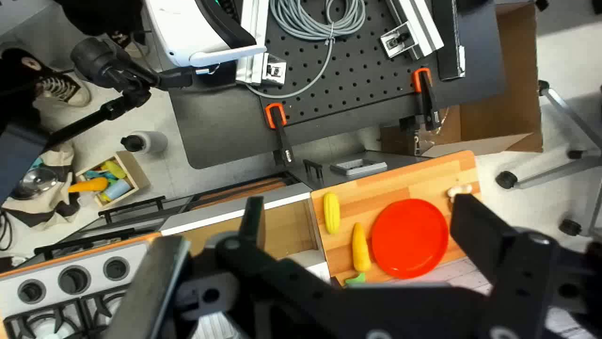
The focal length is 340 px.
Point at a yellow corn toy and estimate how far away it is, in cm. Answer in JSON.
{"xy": [331, 213], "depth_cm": 74.6}
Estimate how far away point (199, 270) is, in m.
0.11
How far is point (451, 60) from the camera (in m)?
0.62
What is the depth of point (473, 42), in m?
0.65
